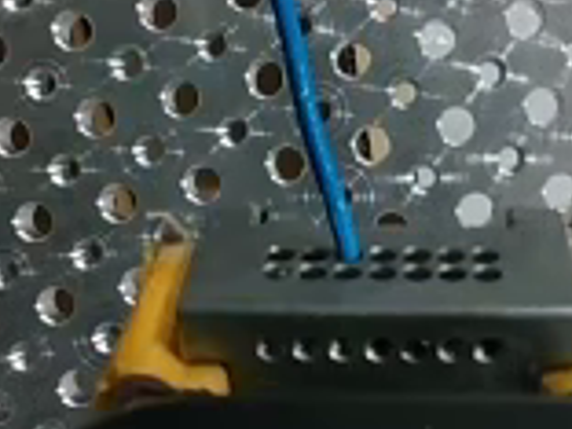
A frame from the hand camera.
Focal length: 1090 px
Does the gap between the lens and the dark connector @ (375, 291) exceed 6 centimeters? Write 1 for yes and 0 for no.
1
